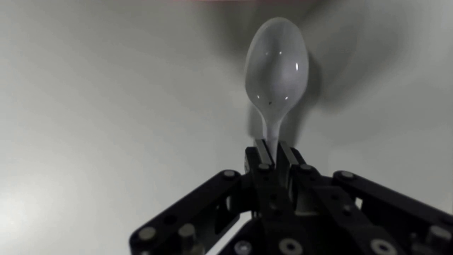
Work out how long the spoon is. Answer in centimeters. Tell me briefly.
Answer: I'd put the spoon at 7.8 cm.
I need the width of the spoon. Answer in centimeters. Tell me briefly.
Answer: Roughly 3.9 cm.
please estimate depth for the spoon
Answer in centimeters. Tell me briefly.
Answer: The spoon sits about 15.3 cm away.
